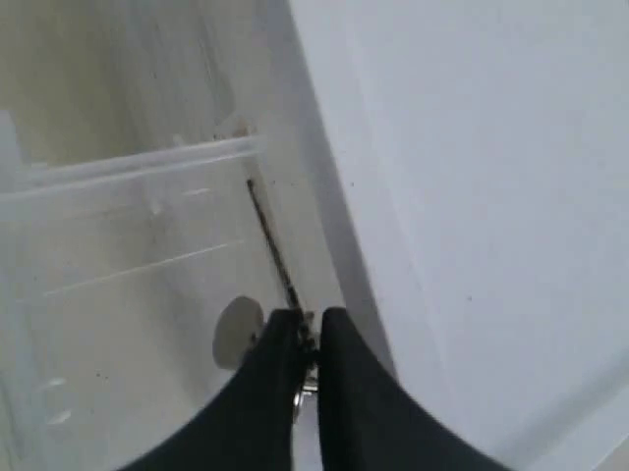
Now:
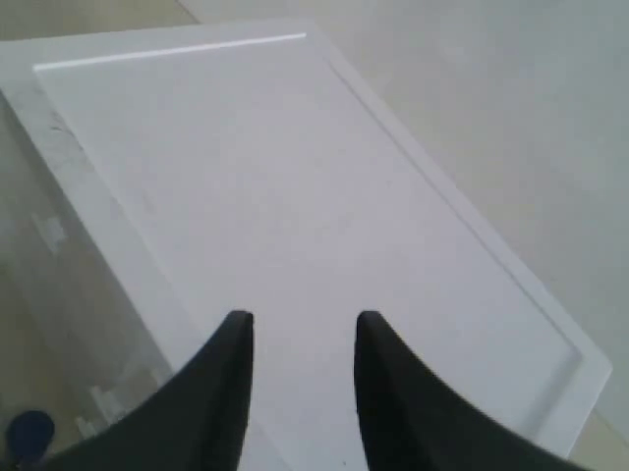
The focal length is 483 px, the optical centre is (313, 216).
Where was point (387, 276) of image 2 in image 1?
[565, 125]
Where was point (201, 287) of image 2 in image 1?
[375, 53]
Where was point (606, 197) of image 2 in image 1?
out of view
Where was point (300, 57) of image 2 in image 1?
out of view
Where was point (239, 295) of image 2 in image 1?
[412, 80]
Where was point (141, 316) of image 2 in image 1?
[309, 56]
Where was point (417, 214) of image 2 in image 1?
[609, 68]
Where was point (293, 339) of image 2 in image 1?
[458, 154]
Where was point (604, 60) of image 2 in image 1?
out of view
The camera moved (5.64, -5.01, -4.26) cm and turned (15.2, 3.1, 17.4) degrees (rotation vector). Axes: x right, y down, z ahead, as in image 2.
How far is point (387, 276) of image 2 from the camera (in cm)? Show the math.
Match in image 1: (565, 125)
Lens distortion: small
Corrected for the turn = (565, 125) rotated by (-15.2, -3.1, -17.4) degrees = (508, 190)
Shift in x = 508 - 387 = 121 px
Pixels from centre = 508 - 313 = 195 px
Depth = (focal length * move right - pixels from centre * move ahead) / shift = (483 * 5.64 - 195 * (-4.26)) / 121 = (2724.12 - (-830.7)) / 121 = 3554.82 / 121 = 29.4 cm
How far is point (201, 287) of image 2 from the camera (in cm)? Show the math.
Match in image 1: (375, 53)
Lens distortion: small
Corrected for the turn = (375, 53) rotated by (-15.2, -3.1, -17.4) degrees = (316, 179)
Shift in x = 316 - 201 = 115 px
Pixels from centre = 316 - 313 = 3 px
Depth = (focal length * move right - pixels from centre * move ahead) / shift = (483 * 5.64 - 3 * (-4.26)) / 115 = (2724.12 - (-12.78)) / 115 = 2736.9 / 115 = 23.8 cm
